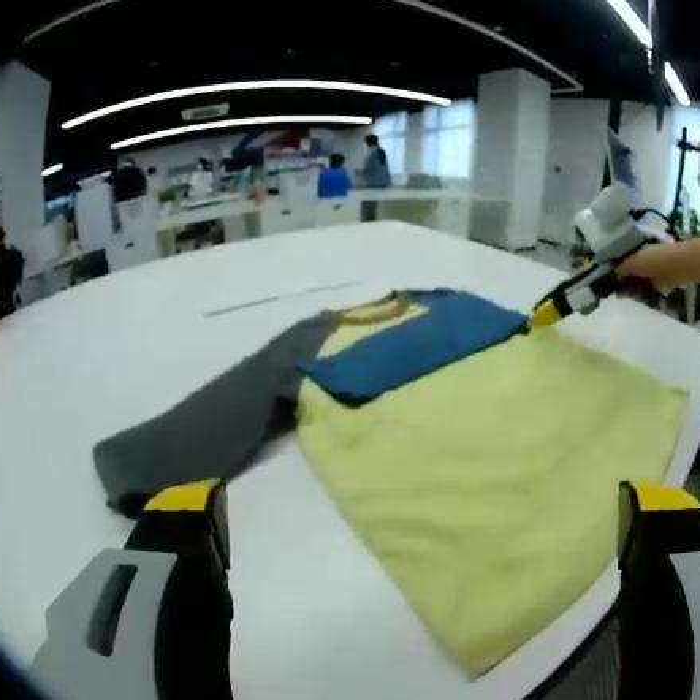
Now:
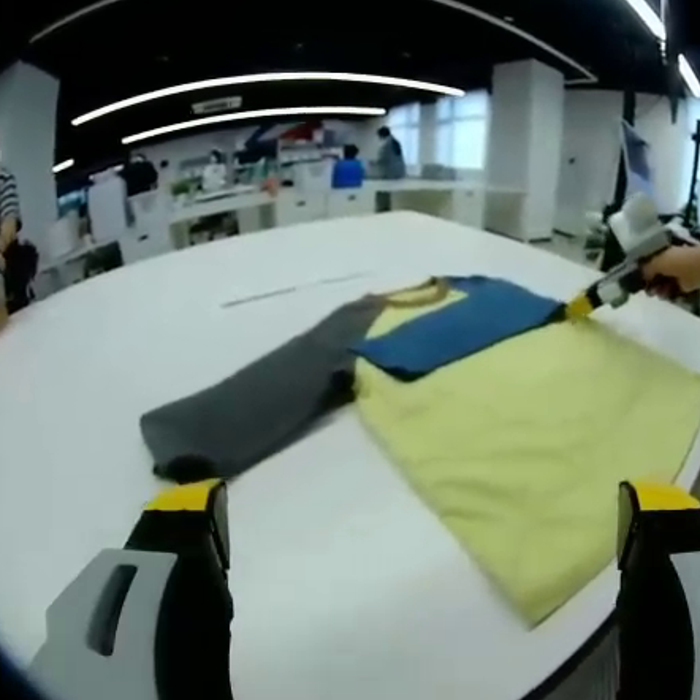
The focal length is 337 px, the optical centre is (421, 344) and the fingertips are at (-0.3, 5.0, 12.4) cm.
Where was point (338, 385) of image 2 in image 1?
[282, 411]
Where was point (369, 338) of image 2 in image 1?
[320, 358]
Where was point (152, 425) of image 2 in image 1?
[105, 454]
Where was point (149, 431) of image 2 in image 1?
[102, 461]
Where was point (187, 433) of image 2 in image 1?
[139, 463]
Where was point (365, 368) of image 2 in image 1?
[310, 391]
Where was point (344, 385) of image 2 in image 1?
[288, 411]
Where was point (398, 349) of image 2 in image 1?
[347, 370]
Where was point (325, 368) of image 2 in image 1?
[273, 390]
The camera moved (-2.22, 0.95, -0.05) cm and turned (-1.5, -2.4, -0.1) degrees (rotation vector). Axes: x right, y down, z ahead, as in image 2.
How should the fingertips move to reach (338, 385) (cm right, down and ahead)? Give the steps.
Same point in image 1: (282, 411)
Lens distortion: too large to triangulate
Depth ≈ 28.4 cm
Right of the camera ≈ -7.2 cm
Down from the camera ≈ 3.5 cm
Offset = (right, down, depth) - fingertips = (-7.2, 3.5, 28.4) - (-0.3, 5.0, 12.4) = (-6.9, -1.5, 16.0) cm
Would closing now pinch that exact spot? no
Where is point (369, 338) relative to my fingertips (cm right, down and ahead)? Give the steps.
Same point in image 1: (320, 358)
Lens distortion: too large to triangulate
Depth ≈ 37.6 cm
Right of the camera = (x - centre x) · depth / focal length = (369 - 421) · 37.6 / 337 = -5.8 cm
Down from the camera = (y - centre y) · depth / focal length = (338 - 344) · 37.6 / 337 = -0.7 cm
Offset = (right, down, depth) - fingertips = (-5.8, -0.7, 37.6) - (-0.3, 5.0, 12.4) = (-5.5, -5.7, 25.2) cm
Would closing now pinch that exact spot? no
